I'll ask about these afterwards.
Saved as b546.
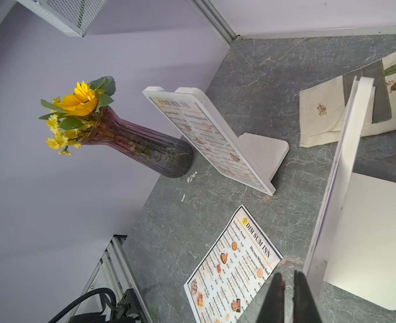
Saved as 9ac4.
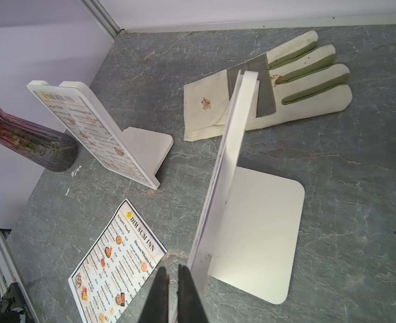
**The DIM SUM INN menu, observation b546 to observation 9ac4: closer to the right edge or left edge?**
left edge

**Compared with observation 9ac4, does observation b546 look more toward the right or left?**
left

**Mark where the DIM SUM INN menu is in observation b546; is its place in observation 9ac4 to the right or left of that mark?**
left

